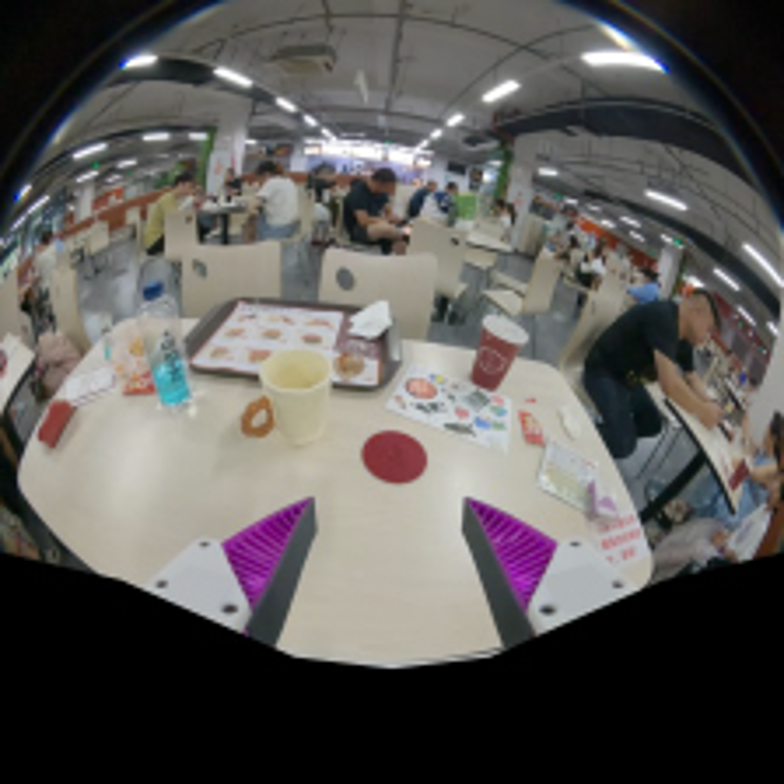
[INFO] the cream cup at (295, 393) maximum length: 120 mm
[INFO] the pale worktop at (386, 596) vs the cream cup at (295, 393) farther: The cream cup
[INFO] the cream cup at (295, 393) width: 71 mm
